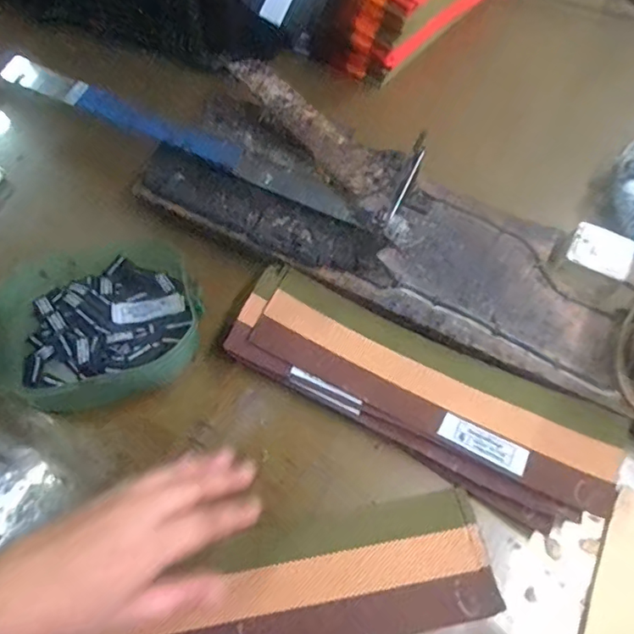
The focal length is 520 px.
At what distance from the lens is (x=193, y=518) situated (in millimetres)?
305

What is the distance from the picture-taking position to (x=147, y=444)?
1.324 feet

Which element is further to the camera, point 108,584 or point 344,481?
point 344,481

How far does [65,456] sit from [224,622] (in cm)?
18.3

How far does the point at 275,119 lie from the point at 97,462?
0.348m

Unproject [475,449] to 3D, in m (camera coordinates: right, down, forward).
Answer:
(0.110, 0.093, 0.380)

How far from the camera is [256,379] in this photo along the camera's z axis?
0.413 m

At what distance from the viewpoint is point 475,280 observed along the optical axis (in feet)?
1.480

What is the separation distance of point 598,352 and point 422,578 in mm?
216

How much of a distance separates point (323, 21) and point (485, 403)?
20.06 inches

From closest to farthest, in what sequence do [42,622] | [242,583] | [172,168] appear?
[42,622]
[242,583]
[172,168]

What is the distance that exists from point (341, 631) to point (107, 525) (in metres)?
0.165

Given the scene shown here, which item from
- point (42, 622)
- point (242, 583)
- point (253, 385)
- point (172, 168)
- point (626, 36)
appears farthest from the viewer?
point (626, 36)

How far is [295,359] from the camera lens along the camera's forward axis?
41.4cm

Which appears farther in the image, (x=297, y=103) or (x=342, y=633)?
(x=297, y=103)

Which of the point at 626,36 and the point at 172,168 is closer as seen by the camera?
the point at 172,168

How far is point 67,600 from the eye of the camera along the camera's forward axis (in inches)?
10.54

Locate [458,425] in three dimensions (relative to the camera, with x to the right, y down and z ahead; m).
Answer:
(0.102, 0.078, 0.391)

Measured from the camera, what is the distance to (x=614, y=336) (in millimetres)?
424

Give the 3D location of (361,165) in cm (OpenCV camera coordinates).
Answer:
(3.7, -12.9, 43.6)

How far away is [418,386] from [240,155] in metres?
0.262

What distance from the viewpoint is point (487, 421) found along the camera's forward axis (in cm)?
39.3

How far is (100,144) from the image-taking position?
21.50 inches
